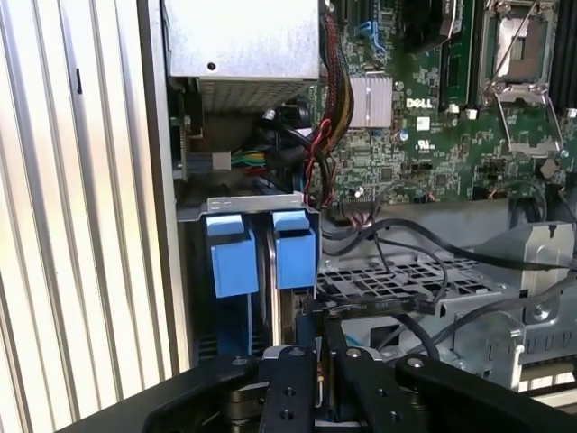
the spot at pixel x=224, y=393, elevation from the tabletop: 25 cm.
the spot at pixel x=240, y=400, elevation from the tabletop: 25 cm.
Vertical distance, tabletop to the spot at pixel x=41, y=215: 0 cm.
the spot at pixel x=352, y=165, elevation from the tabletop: 4 cm.
